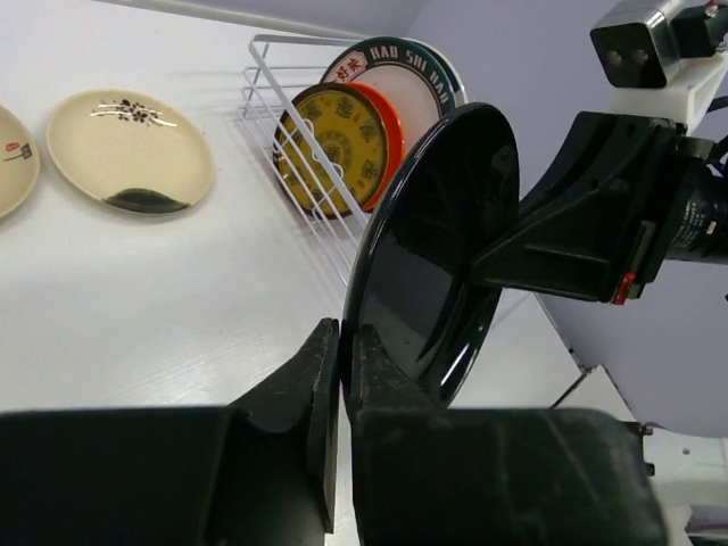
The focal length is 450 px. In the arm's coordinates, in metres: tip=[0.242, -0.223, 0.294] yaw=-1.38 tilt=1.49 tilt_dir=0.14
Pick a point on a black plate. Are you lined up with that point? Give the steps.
Black plate: pixel (451, 198)
Going straight down, the gripper lands at: (349, 327)
Error right in the picture: about 0.046 m
Error up in the picture: about 0.074 m
Picture right, in the arm's axes = (cos(yaw), sin(yaw)) = (cos(-1.38), sin(-1.38)) = (0.190, -0.982)
Picture up, in the arm's axes = (-sin(yaw), cos(yaw)) = (0.982, 0.190)
Move = error right * picture right + error up * picture up = 0.046 * (0.190, -0.982) + 0.074 * (0.982, 0.190) = (0.081, -0.031) m
New position = tip + move = (0.242, -0.223) + (0.081, -0.031) = (0.323, -0.254) m
Length of the move = sqrt(0.081^2 + (-0.031)^2) = 0.087 m
Lined up (within 0.02 m)? 0.087 >= 0.02, so no
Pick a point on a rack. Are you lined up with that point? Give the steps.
Rack: pixel (274, 84)
Going straight down, the gripper lands at: (349, 327)
Error right in the picture: about -0.001 m
Error up in the picture: about 0.349 m
Picture right, in the arm's axes = (cos(yaw), sin(yaw)) = (cos(-1.38), sin(-1.38)) = (0.190, -0.982)
Picture up, in the arm's axes = (-sin(yaw), cos(yaw)) = (0.982, 0.190)
Move = error right * picture right + error up * picture up = -0.001 * (0.190, -0.982) + 0.349 * (0.982, 0.190) = (0.343, 0.067) m
New position = tip + move = (0.242, -0.223) + (0.343, 0.067) = (0.585, -0.156) m
Length of the move = sqrt(0.343^2 + 0.067^2) = 0.349 m
Lined up (within 0.02 m)? 0.349 >= 0.02, so no
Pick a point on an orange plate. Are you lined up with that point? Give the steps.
Orange plate: pixel (395, 135)
Going straight down, the gripper lands at: (349, 327)
Error right in the picture: about 0.130 m
Error up in the picture: about 0.326 m
Picture right, in the arm's axes = (cos(yaw), sin(yaw)) = (cos(-1.38), sin(-1.38)) = (0.190, -0.982)
Picture up, in the arm's axes = (-sin(yaw), cos(yaw)) = (0.982, 0.190)
Move = error right * picture right + error up * picture up = 0.130 * (0.190, -0.982) + 0.326 * (0.982, 0.190) = (0.345, -0.066) m
New position = tip + move = (0.242, -0.223) + (0.345, -0.066) = (0.587, -0.289) m
Length of the move = sqrt(0.345^2 + (-0.066)^2) = 0.351 m
Lined up (within 0.02 m)? 0.351 >= 0.02, so no
